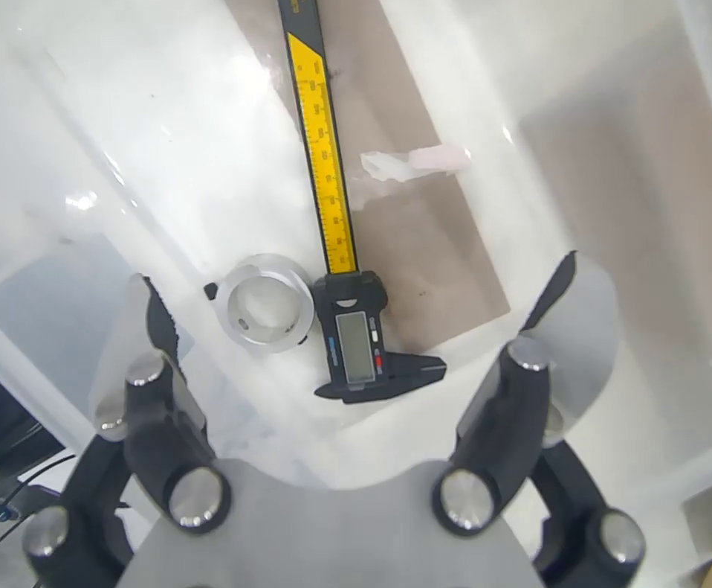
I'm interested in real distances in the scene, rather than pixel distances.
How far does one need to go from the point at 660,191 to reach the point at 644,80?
0.180ft

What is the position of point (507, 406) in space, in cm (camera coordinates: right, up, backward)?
(3.1, -2.3, -7.6)

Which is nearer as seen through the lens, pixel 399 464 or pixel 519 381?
pixel 519 381

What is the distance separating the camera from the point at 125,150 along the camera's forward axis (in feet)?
0.512

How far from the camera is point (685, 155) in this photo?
169 mm

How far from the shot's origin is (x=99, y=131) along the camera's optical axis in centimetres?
15.2

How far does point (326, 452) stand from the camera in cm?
23.0

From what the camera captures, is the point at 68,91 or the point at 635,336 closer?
the point at 68,91

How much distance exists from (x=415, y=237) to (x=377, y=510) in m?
0.136

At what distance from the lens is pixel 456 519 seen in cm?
5.7

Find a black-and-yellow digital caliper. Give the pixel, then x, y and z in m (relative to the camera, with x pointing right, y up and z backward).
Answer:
[322, 141], at (-0.014, 0.067, -0.152)

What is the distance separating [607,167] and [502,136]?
0.184 ft

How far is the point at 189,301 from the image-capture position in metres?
0.187

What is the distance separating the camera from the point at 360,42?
0.144 metres

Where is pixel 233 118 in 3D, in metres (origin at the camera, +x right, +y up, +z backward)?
(-0.056, 0.080, -0.153)

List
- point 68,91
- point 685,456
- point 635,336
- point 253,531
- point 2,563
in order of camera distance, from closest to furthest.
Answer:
point 253,531
point 68,91
point 635,336
point 685,456
point 2,563

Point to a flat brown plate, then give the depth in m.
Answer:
(433, 252), 0.182 m

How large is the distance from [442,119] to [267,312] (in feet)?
0.421

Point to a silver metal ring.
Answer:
(267, 302)

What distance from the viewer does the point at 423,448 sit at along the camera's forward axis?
0.231 metres
